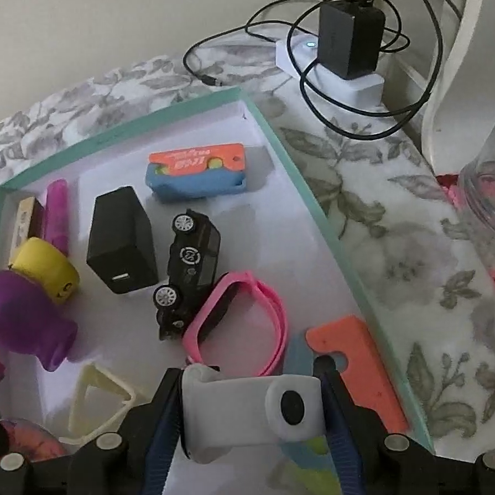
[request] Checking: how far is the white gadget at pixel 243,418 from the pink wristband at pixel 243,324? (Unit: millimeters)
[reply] About 98 millimeters.
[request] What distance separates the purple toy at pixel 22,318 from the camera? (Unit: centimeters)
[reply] About 15.1 centimeters.
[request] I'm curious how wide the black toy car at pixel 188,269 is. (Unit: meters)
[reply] About 0.026 meters.
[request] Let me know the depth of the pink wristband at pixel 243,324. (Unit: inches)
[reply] About 7.2 inches.
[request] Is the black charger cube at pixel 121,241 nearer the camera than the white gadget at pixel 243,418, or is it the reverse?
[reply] The white gadget.
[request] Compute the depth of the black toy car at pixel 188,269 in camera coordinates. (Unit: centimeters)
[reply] About 16.9 centimeters.
